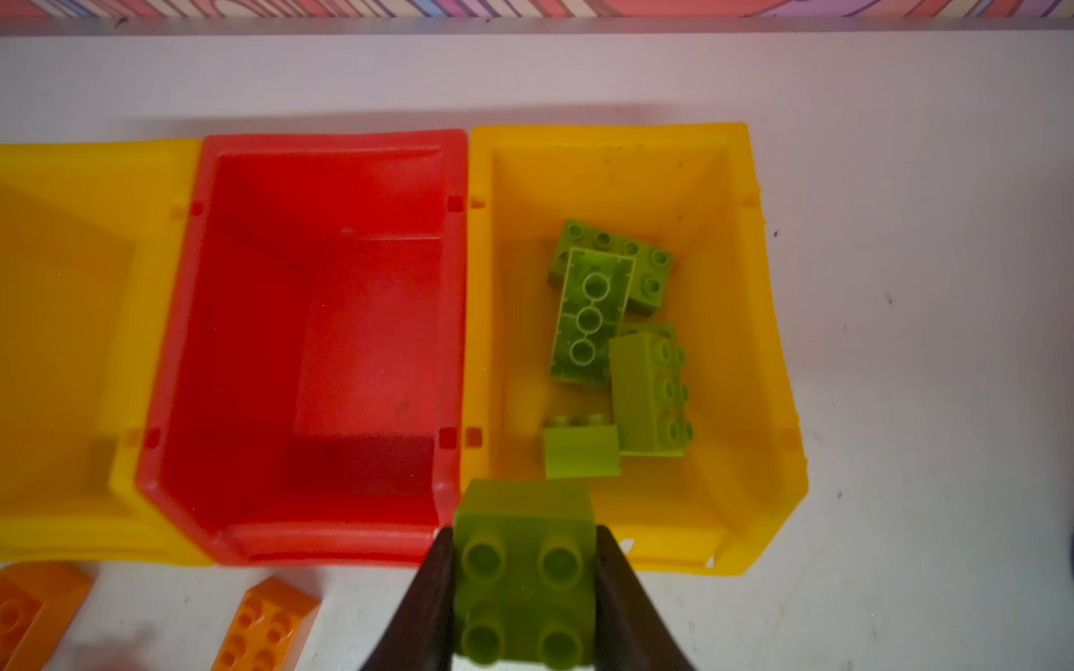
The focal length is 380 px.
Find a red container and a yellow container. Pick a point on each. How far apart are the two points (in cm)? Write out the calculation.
Red container: at (300, 464), depth ≈ 21.0 cm
Yellow container: at (95, 203), depth ≈ 19.3 cm
Difference in the image plane ≈ 16.3 cm
Depth difference = 21.0 - 19.3 = 1.7 cm
Total distance = √(difference in the image plane² + depth difference²) = √(16.3² + 1.7²) = 16.4 cm
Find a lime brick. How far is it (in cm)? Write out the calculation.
Position in the image: (523, 523)
Edge pixels: (455, 574), (594, 575)
Apparent size = √((594 - 455)² + (575 - 574)²) = 139 px
Physical size ≈ 2.7 cm
Depth = focal length × physical size / apparent size = 380 × 2.7 / 139 = 7.4 cm
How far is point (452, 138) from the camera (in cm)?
16.4
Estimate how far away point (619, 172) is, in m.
0.17
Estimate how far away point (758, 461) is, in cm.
14.2
